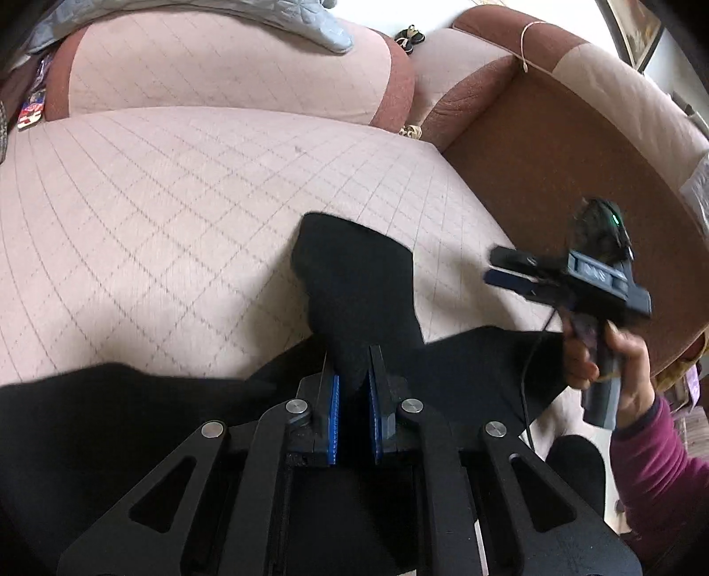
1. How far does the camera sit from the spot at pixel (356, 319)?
Approx. 17.2 cm
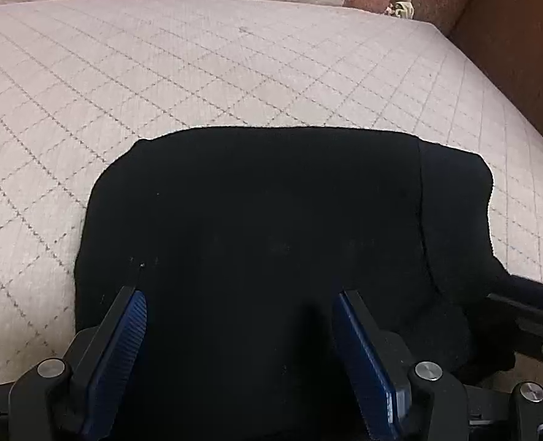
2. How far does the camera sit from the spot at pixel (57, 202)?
Approx. 20.3 cm
